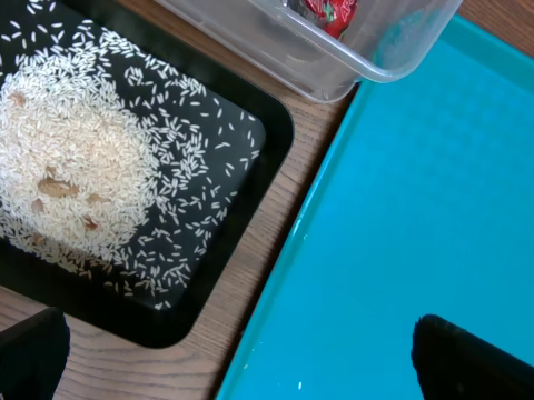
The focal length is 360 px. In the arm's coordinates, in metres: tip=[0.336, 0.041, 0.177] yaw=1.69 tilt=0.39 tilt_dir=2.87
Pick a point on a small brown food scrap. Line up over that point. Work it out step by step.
Small brown food scrap: at (55, 188)
Going straight down, the gripper lands at: (205, 222)
Error right in the image ≈ -0.105 m
Error up in the image ≈ 0.027 m
Image right, in the arm's axes = (cos(yaw), sin(yaw)) = (cos(1.69), sin(1.69)) = (-0.119, 0.993)
Image up, in the arm's axes = (-sin(yaw), cos(yaw)) = (-0.993, -0.119)
Move = error right × image right + error up × image up = -0.105 × (-0.119, 0.993) + 0.027 × (-0.993, -0.119) = (-0.014, -0.107) m
Goal = tip + move = (0.336, 0.041) + (-0.014, -0.107) = (0.322, -0.066) m
Distance to move = √((-0.014)² + (-0.107)²) = 0.108 m
Lined up already (within 0.02 m)? 0.108 ≥ 0.02, so no
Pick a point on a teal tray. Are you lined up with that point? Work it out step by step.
Teal tray: at (445, 229)
Going straight down, the gripper lands at: (205, 222)
Error right in the image ≈ 0.200 m
Error up in the image ≈ -0.009 m
Image right, in the arm's axes = (cos(yaw), sin(yaw)) = (cos(1.69), sin(1.69)) = (-0.119, 0.993)
Image up, in the arm's axes = (-sin(yaw), cos(yaw)) = (-0.993, -0.119)
Move = error right × image right + error up × image up = 0.200 × (-0.119, 0.993) + (-0.009) × (-0.993, -0.119) = (-0.015, 0.200) m
Goal = tip + move = (0.336, 0.041) + (-0.015, 0.200) = (0.321, 0.241) m
Distance to move = √((-0.015)² + 0.200²) = 0.201 m
Lined up (within 0.02 m)? 0.201 ≥ 0.02, so no
